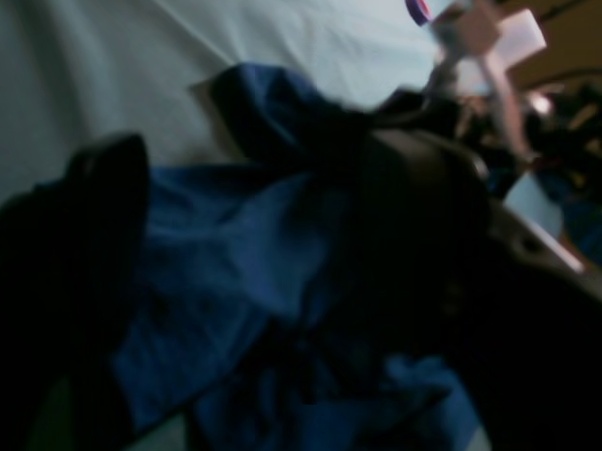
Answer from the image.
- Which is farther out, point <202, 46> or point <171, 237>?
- point <202, 46>
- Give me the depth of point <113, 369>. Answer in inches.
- approx. 7.0 inches
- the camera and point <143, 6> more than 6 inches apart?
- yes
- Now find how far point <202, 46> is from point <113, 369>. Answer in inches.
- approx. 8.2 inches
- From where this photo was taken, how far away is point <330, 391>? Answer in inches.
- approx. 11.2 inches
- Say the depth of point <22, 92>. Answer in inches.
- approx. 8.0 inches
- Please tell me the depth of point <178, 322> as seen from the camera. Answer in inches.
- approx. 7.8 inches
